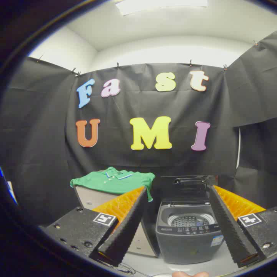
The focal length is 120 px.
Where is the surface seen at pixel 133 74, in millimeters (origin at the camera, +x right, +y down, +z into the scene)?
(-111, -753, 1141)

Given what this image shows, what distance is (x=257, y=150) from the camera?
580mm

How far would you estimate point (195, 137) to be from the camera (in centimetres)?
99.6

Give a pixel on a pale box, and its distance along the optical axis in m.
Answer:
(93, 197), 0.489 m

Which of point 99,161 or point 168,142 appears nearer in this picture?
point 168,142

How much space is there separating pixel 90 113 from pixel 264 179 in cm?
169.3

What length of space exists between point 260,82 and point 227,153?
0.753 m

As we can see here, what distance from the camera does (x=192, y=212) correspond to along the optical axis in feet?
1.941

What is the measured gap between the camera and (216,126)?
3.073 ft

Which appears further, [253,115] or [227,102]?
[227,102]

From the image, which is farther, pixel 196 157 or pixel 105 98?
pixel 105 98

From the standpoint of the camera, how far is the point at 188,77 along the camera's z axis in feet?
3.267

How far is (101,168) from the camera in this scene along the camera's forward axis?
1.215m

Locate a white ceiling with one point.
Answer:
(170, 27)

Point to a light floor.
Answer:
(147, 265)

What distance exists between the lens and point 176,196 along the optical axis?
0.666 m

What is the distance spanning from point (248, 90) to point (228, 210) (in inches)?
39.15

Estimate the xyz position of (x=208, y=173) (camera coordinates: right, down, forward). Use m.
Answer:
(0.625, 0.379, 0.967)

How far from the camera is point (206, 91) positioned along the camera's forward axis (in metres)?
0.951

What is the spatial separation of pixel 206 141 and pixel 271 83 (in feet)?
2.638
